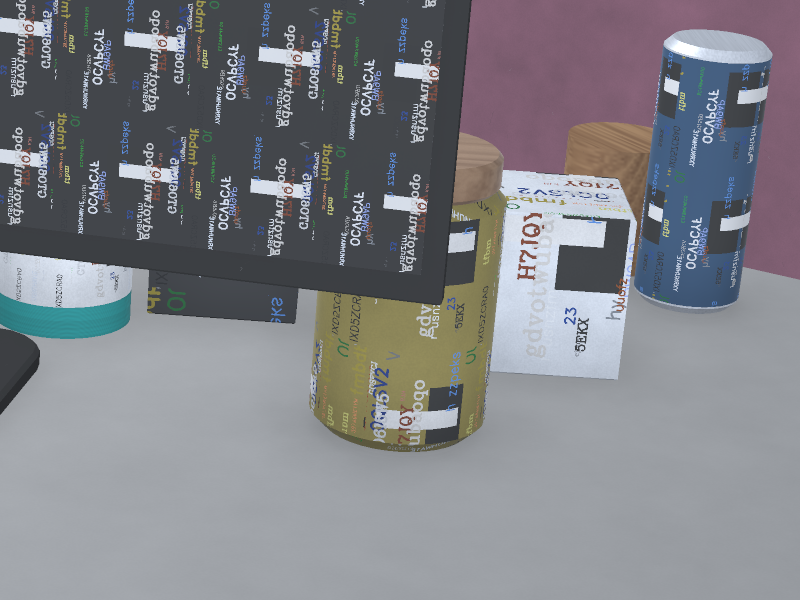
Compute the depth of the can at pixel 702,170 in camera coordinates. Roughly is fine.
1082 millimeters.
Compute the depth of the spot at 453,299 in camera coordinates. Roughly is fine.
895 millimeters.
Compute the depth of the spot at 134,14 in camera coordinates. Roughly is fine.
841 millimeters.
